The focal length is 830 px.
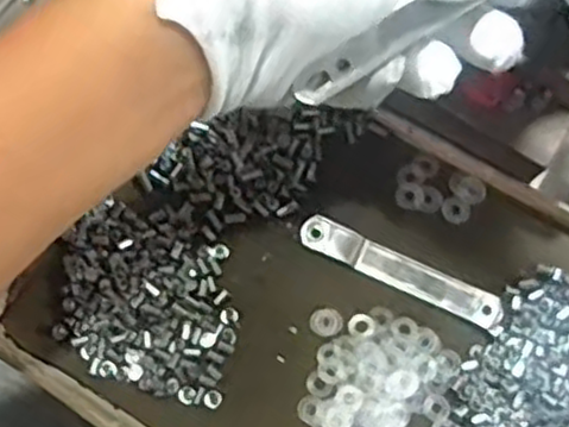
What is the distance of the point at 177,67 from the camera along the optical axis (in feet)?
0.908

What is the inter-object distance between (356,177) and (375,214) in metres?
0.020

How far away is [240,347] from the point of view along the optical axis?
0.378 metres

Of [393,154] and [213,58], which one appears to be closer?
[213,58]

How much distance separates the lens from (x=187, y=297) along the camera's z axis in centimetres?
37.9

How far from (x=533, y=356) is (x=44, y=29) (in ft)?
0.845

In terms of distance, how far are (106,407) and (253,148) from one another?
0.455ft

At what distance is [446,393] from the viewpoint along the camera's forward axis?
1.256 feet

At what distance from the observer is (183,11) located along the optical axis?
0.870ft

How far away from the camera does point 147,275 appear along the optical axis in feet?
1.236

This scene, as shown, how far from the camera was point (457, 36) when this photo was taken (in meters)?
0.330

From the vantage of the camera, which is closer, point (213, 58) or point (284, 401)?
point (213, 58)

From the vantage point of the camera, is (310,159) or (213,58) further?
(310,159)

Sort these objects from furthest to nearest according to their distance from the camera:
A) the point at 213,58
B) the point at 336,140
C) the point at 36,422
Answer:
1. the point at 36,422
2. the point at 336,140
3. the point at 213,58

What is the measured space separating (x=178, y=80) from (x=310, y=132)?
0.135 m

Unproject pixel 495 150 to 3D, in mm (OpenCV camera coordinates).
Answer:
(98, -29, 398)

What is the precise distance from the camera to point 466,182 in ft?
1.335

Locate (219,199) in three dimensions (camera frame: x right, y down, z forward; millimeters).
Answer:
(-31, -7, 395)

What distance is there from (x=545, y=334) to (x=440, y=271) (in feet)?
0.182

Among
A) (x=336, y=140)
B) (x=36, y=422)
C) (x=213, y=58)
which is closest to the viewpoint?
(x=213, y=58)

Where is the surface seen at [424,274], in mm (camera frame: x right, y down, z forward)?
(65, 29, 394)

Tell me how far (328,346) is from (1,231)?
167 mm

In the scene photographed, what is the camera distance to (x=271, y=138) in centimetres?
40.1
